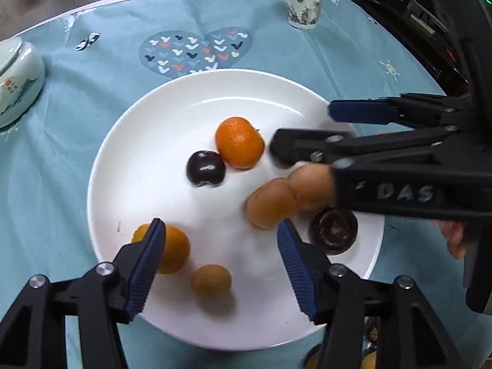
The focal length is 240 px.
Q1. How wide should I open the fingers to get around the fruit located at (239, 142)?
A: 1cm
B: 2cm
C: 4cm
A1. C

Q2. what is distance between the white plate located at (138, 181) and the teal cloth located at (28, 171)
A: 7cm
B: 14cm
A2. B

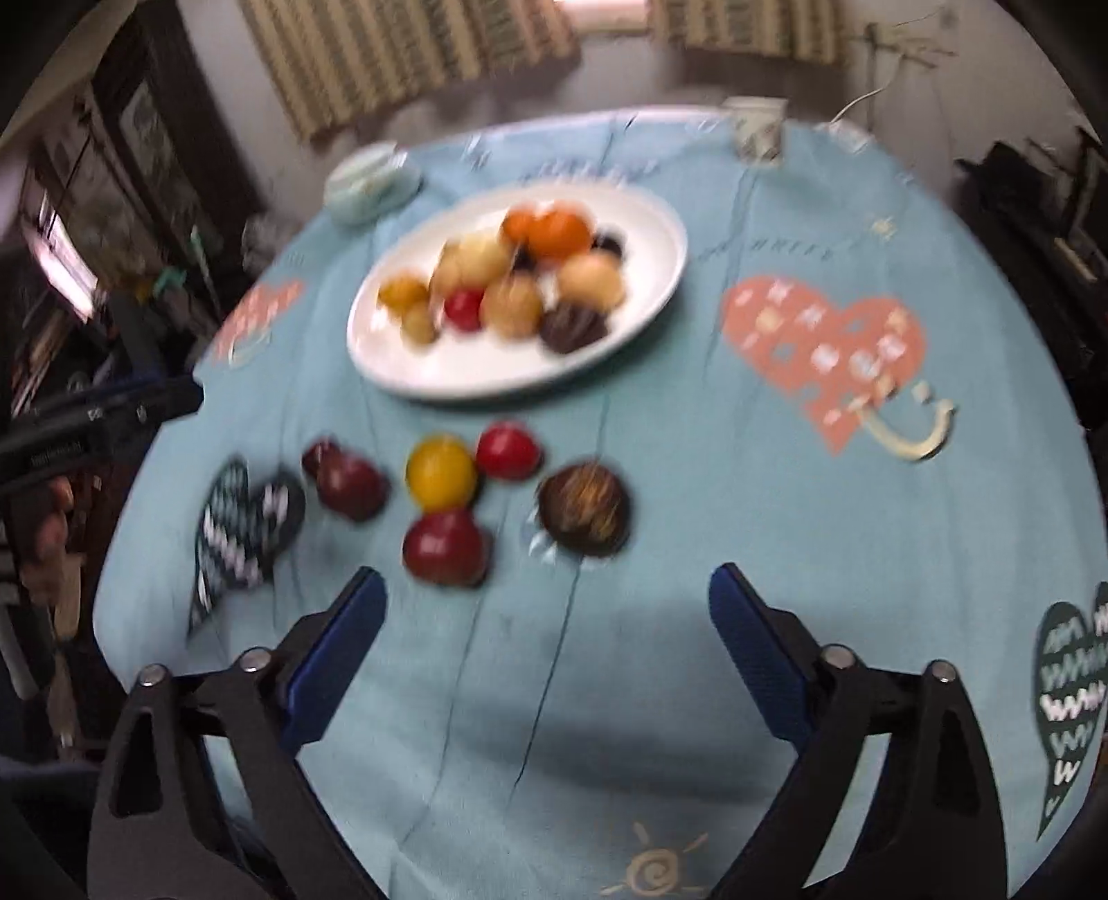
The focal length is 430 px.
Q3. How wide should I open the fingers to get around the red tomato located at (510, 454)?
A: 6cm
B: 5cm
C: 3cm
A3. C

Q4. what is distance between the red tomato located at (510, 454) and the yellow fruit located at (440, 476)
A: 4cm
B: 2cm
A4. A

